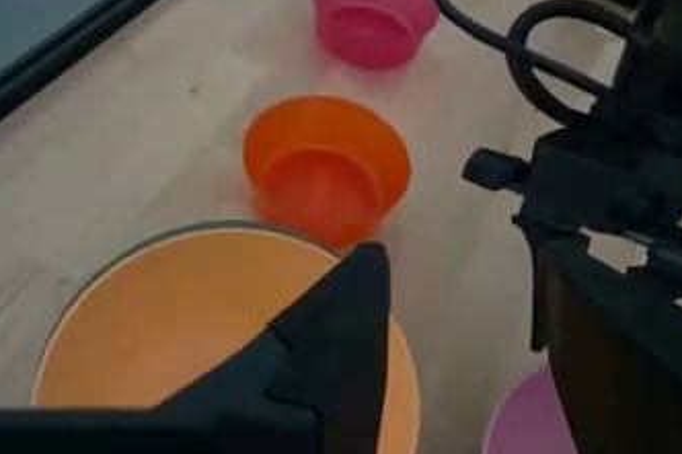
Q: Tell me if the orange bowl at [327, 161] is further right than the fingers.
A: No.
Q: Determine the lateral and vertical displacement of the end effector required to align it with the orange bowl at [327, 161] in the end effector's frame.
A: It's 7.7 centimeters to the left and 12.5 centimeters down in the gripper's frame.
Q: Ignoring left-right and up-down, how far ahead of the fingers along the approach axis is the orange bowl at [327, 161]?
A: 38.7 centimeters ahead.
